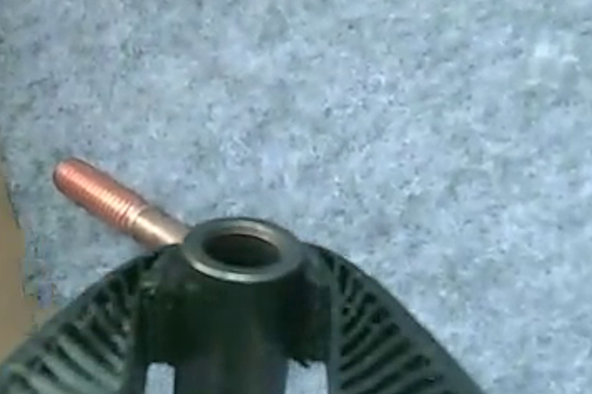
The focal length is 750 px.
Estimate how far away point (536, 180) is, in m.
0.156
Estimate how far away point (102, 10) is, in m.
0.202
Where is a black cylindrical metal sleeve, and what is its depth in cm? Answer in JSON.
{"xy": [243, 359], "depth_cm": 11.1}
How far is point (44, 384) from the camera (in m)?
0.090
